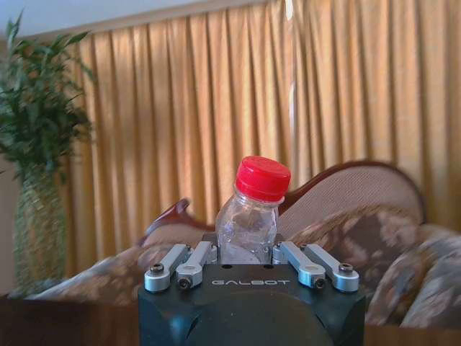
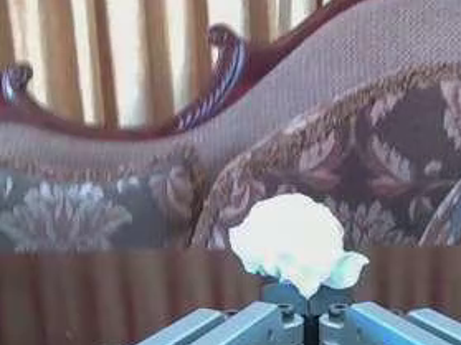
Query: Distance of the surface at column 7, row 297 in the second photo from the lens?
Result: Measured from the camera, the surface at column 7, row 297 in the second photo is 0.48 m away.
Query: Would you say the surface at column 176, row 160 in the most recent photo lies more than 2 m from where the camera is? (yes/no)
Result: No.
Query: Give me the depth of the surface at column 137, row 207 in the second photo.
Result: Along the camera's viewing axis, the surface at column 137, row 207 in the second photo is 1.53 m out.
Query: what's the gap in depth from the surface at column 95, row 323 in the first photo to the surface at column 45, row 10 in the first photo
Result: Along the depth axis, the surface at column 45, row 10 in the first photo lies beyond the surface at column 95, row 323 in the first photo by 1.49 m.
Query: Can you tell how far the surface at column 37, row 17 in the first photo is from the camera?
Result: From the lens, the surface at column 37, row 17 in the first photo is about 2.09 m away.
